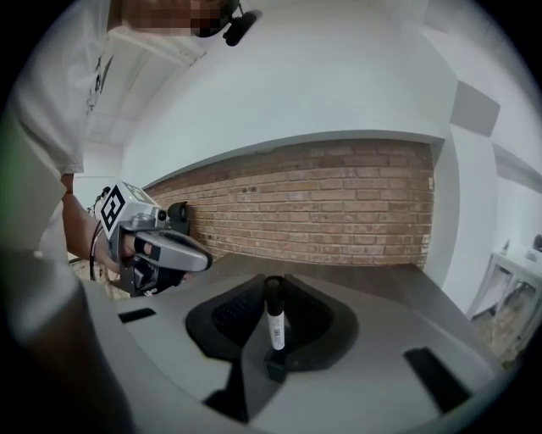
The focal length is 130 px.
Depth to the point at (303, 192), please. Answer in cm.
68.3
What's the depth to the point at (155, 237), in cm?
13.8
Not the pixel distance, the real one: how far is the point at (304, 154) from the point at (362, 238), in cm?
54.6
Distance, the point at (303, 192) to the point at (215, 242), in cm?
79.9
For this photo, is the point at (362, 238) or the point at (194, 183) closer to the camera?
point at (362, 238)
